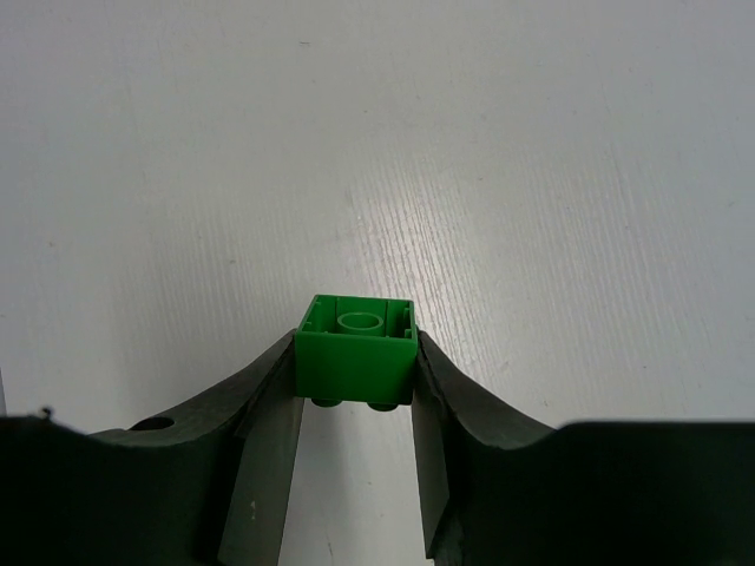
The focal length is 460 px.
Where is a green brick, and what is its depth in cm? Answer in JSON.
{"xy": [355, 342], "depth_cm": 12.0}
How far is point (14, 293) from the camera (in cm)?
25.7
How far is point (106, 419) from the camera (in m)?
0.254
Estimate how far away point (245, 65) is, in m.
0.284
